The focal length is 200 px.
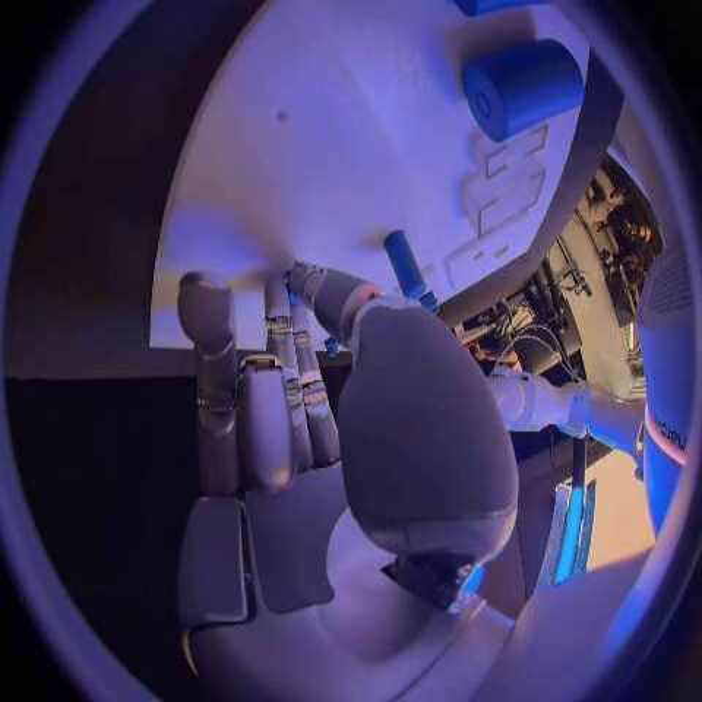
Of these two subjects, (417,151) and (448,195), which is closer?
(417,151)

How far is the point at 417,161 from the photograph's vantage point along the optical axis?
89 mm

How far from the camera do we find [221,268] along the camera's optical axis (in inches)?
4.11

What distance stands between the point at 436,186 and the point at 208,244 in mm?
144

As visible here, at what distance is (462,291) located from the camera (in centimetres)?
33.5

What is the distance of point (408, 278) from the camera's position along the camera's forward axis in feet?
0.388

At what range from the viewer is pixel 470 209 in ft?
0.405

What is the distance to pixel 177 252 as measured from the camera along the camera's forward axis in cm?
7.9

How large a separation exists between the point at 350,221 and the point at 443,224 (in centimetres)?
8.9

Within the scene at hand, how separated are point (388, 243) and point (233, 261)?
0.332ft

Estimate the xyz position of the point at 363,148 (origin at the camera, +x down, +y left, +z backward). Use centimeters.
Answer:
(-7.7, -0.8, -7.6)

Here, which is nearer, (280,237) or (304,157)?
(304,157)

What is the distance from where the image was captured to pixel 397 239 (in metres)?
0.124

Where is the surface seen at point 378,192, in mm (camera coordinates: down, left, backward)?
(-74, -18, -102)

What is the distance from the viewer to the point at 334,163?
79mm

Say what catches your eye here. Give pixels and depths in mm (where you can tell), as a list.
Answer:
- slim peg [407,271]: 119 mm
- cylinder [522,87]

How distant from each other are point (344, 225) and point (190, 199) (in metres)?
0.088

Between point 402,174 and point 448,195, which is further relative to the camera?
point 448,195
